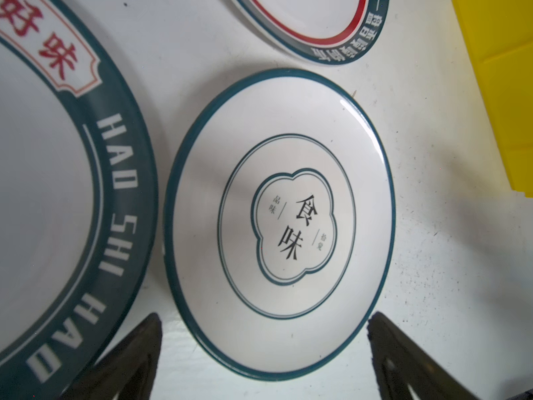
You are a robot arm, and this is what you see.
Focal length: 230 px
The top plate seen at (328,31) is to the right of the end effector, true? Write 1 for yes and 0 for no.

1

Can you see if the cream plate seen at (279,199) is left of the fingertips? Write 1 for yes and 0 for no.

0

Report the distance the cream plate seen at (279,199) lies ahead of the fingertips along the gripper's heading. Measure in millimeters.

Around 71 mm

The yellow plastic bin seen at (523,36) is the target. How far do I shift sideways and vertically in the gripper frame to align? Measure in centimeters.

31.1 cm to the right, 12.5 cm up

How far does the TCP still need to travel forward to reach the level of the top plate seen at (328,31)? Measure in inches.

Around 5.6 in

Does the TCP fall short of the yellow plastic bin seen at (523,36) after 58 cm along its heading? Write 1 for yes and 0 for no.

0

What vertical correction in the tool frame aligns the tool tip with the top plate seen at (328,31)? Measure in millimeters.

115 mm up

